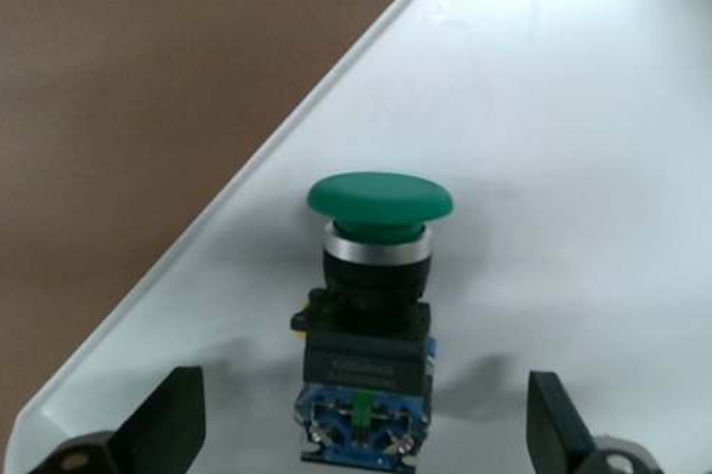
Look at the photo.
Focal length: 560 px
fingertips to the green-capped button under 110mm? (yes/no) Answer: Yes.
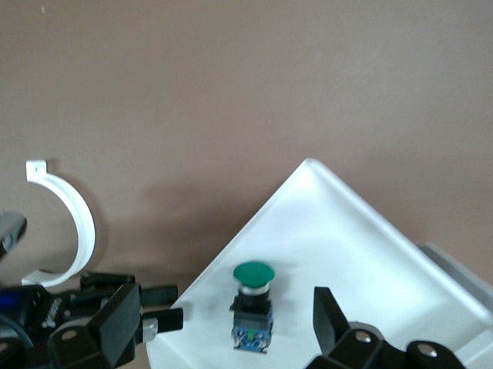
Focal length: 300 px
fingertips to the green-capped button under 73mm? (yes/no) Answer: No.
